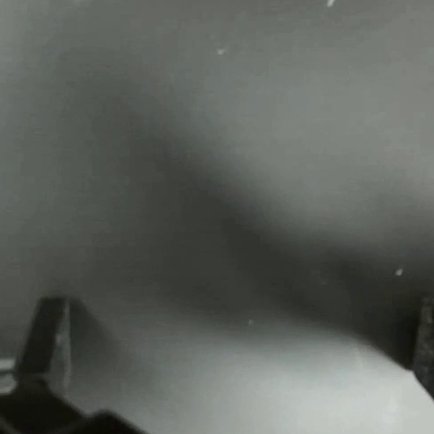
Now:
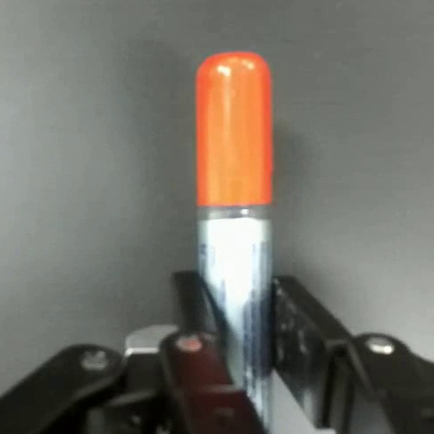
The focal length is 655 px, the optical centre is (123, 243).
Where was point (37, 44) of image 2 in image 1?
out of view
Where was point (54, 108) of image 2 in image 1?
out of view
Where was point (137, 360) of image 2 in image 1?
on the gripper
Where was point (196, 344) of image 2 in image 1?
on the gripper
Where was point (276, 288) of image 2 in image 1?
on the gripper
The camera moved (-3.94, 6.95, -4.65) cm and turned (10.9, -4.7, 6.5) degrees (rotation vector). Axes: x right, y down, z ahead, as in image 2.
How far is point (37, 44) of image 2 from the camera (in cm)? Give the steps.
In image 1: out of view, so can't triangulate
Estimated depth ≈ 20.7 cm
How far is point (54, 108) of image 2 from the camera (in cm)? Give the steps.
In image 1: out of view, so can't triangulate
Estimated depth ≈ 20.7 cm
